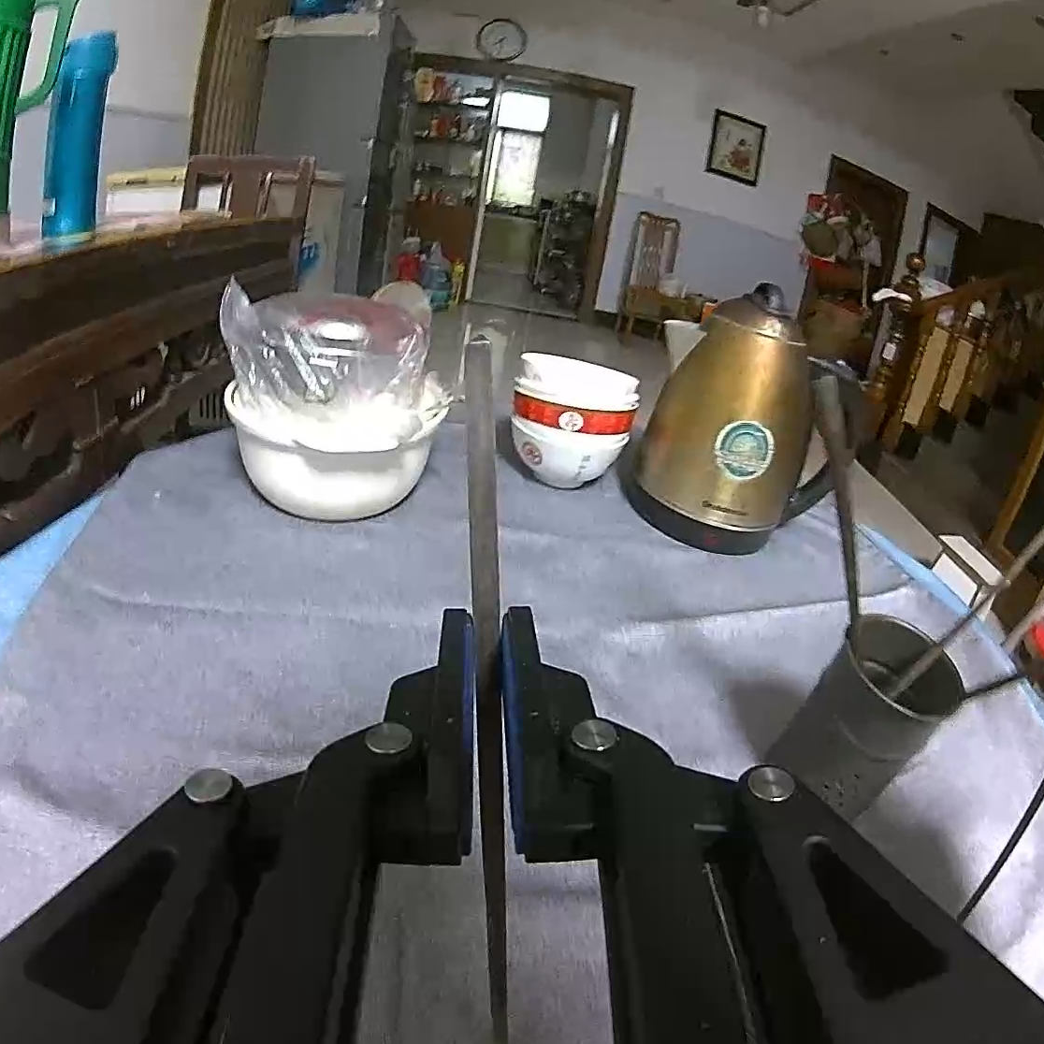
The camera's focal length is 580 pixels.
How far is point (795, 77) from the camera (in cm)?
330.2
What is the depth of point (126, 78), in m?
1.306
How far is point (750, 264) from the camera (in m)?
4.128
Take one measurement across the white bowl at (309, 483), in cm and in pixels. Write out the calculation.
Actual span: about 14.6 cm
Edge pixels: (238, 447), (423, 466)
Span in the image = sqrt((423 - 238)^2 + (466 - 447)^2) = 186 px
